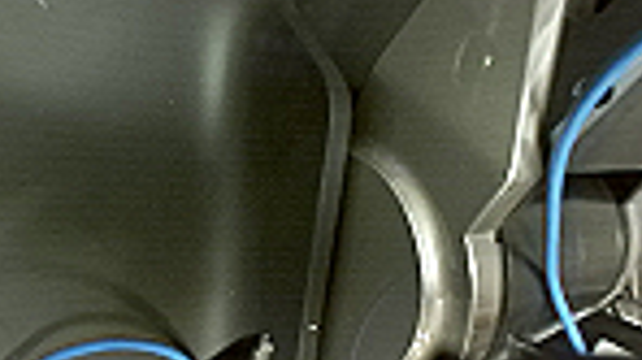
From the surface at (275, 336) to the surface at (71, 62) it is 13.2 cm.
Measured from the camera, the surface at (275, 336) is 16.9 cm away.
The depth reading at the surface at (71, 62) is 13.2 cm.
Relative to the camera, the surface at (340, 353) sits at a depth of 16.6 cm.
